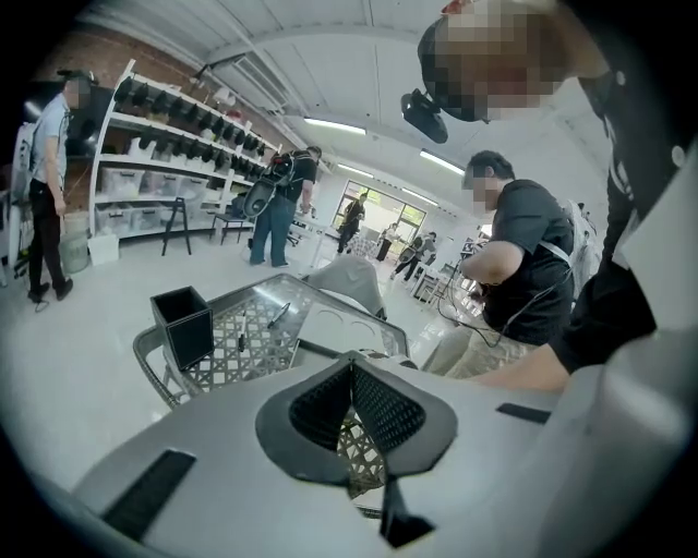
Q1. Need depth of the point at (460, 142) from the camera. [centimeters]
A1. 184.5 cm.

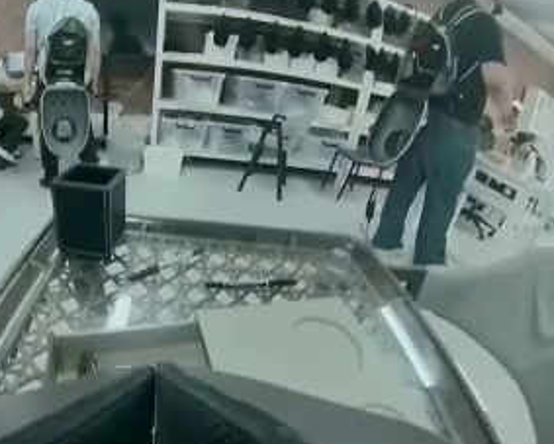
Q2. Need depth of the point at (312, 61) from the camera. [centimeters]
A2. 264.0 cm.

